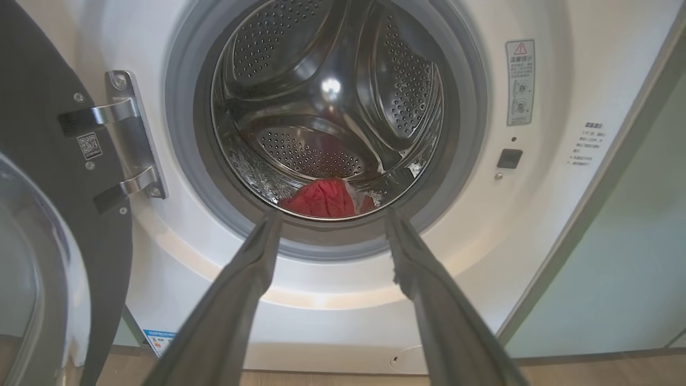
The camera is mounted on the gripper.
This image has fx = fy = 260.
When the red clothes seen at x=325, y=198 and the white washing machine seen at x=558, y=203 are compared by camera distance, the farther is the red clothes.
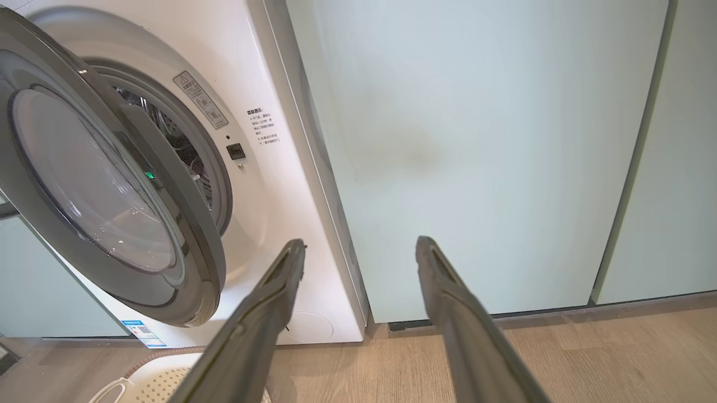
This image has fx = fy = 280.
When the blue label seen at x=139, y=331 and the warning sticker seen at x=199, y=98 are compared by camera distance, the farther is the blue label.
